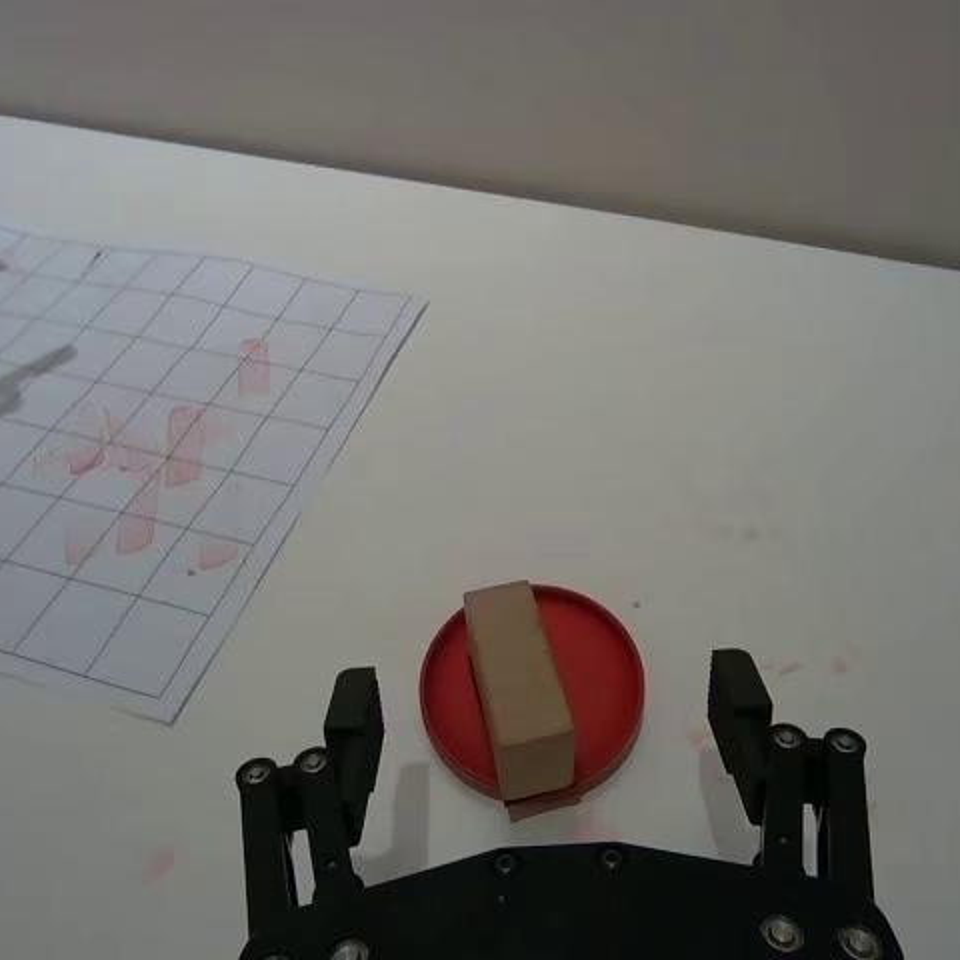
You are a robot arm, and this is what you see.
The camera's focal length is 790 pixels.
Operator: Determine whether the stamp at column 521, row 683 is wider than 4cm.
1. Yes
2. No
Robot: 2.
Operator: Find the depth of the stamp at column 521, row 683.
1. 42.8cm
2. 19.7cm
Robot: 2.
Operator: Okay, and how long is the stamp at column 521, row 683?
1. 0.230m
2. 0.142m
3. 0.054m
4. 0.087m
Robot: 3.
